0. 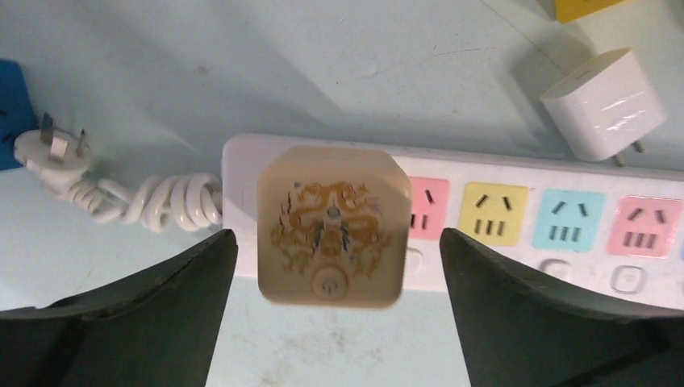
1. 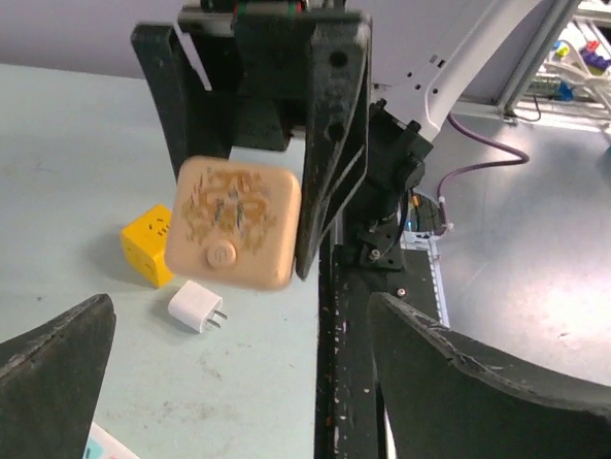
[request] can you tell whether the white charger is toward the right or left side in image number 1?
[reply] left
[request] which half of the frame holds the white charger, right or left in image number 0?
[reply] right
